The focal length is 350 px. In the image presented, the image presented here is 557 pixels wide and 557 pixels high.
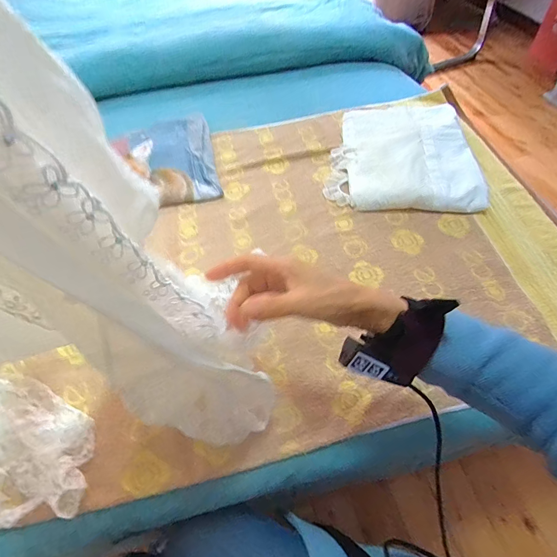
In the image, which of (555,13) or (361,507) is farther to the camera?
(555,13)

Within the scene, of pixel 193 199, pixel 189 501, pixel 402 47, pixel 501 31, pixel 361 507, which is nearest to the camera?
pixel 189 501

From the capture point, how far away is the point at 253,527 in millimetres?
437

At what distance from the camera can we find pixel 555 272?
56.0 centimetres

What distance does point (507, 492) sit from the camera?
798 millimetres

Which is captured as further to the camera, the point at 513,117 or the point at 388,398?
the point at 513,117

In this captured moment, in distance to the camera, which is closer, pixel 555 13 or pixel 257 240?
pixel 257 240

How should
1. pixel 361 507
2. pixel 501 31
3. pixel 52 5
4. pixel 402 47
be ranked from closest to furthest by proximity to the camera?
1. pixel 361 507
2. pixel 402 47
3. pixel 52 5
4. pixel 501 31

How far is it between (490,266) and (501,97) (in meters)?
1.593

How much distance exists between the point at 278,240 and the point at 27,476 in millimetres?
467

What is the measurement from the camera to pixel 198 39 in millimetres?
925

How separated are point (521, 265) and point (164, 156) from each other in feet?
2.278

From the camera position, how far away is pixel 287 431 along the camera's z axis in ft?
1.443

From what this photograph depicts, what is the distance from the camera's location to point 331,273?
56.7cm

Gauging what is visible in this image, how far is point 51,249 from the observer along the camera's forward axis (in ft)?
0.535

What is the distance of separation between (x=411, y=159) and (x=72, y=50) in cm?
88.3

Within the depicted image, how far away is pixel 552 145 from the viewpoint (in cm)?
151.8

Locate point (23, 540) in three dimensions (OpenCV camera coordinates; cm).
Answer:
(-29.6, 30.5, 40.5)

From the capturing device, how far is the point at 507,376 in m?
0.296

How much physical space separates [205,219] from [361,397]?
397mm

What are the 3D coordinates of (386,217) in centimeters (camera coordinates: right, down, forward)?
(19.1, -10.9, 61.7)

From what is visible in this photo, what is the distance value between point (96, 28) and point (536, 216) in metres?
1.232

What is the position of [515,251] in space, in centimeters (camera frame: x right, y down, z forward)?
(39.2, -4.5, 57.5)
